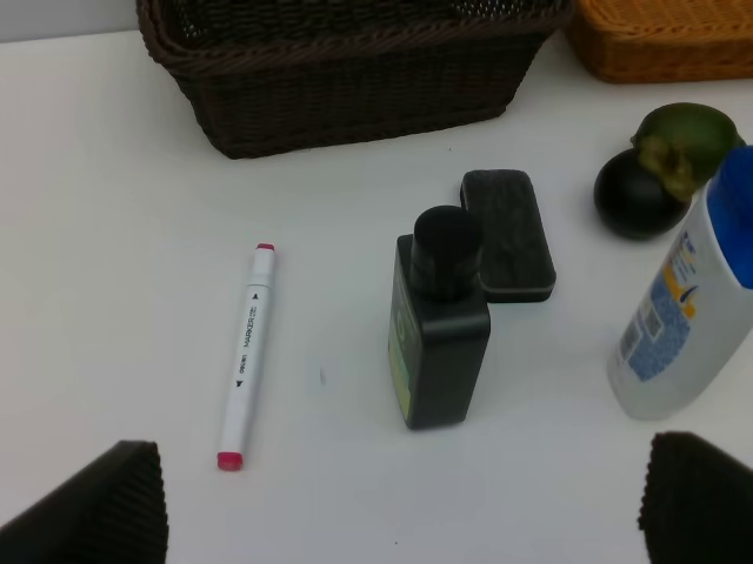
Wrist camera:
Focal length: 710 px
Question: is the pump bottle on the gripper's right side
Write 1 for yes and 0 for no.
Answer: 1

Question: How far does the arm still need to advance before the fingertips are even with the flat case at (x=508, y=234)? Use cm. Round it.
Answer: 35 centimeters

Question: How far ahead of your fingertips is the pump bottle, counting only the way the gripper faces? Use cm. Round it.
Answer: 19 centimeters

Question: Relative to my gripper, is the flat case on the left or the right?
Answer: right

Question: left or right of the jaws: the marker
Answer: left

